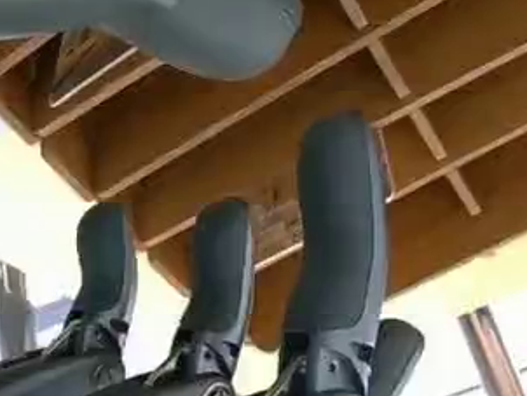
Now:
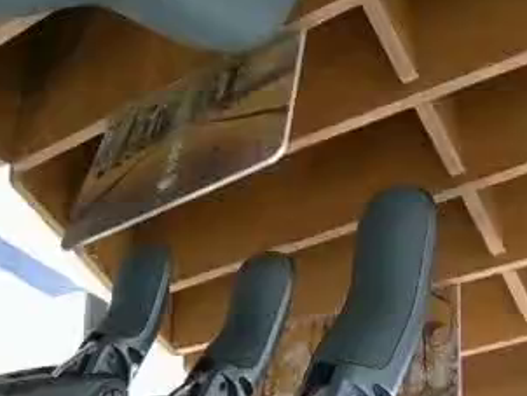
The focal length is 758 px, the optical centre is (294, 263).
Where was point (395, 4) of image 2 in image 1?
out of view
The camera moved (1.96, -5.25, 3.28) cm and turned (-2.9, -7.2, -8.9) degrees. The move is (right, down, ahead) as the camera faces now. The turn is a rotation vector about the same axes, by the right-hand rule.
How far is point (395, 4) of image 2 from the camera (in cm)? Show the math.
In image 1: out of view, so can't triangulate
Depth by eye ≈ 16.1 cm
